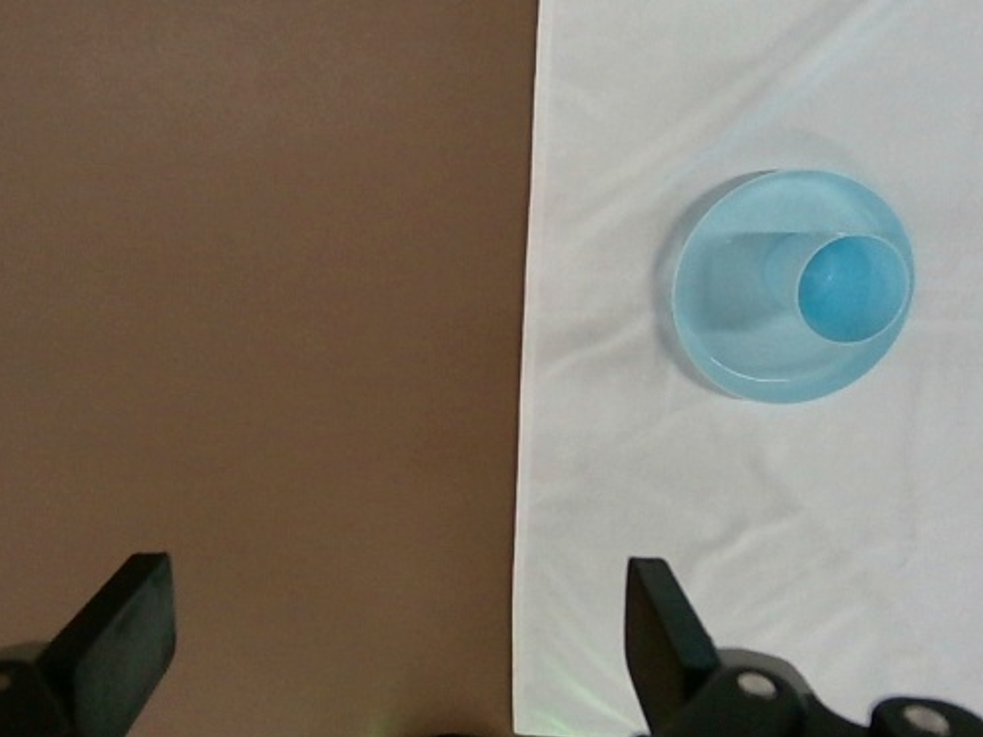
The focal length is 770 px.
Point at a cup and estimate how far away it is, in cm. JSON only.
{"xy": [850, 285], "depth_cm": 55.6}
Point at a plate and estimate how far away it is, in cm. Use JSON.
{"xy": [739, 302], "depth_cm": 60.1}
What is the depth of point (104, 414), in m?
0.64
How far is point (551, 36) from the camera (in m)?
0.56
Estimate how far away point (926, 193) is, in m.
0.58
